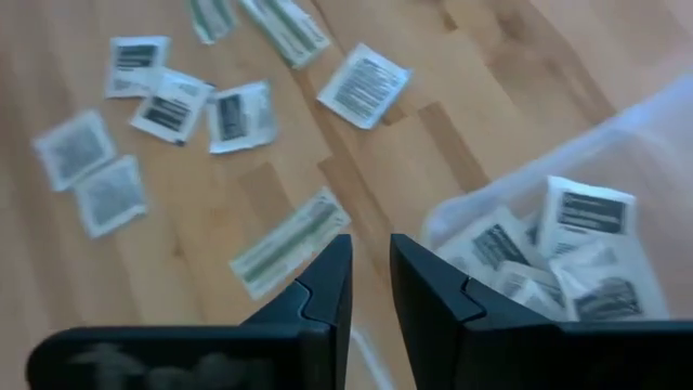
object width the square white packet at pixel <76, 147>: 0.060 meters
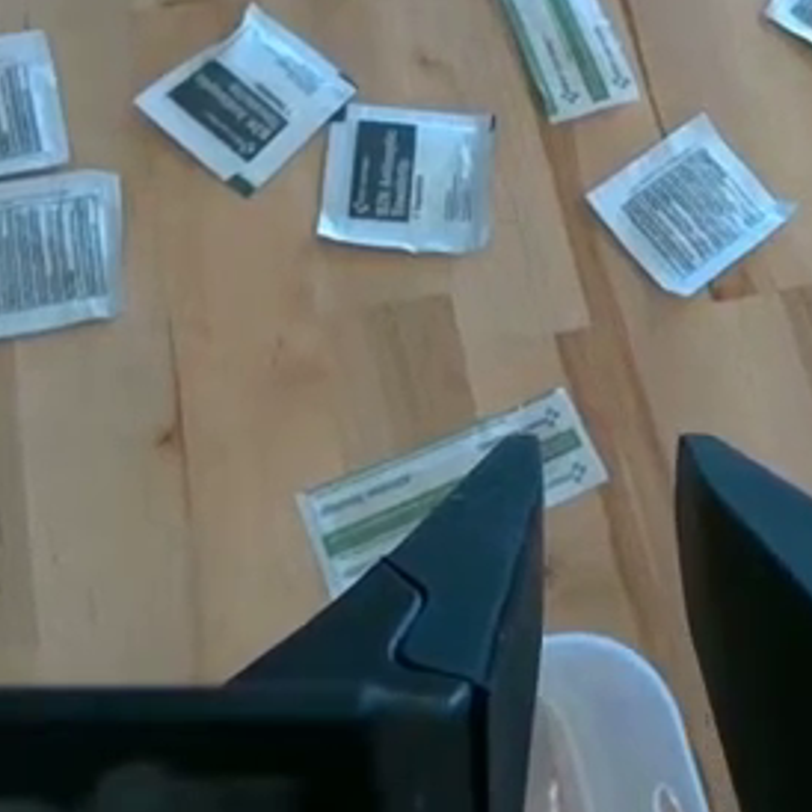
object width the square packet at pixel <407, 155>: 0.056 meters
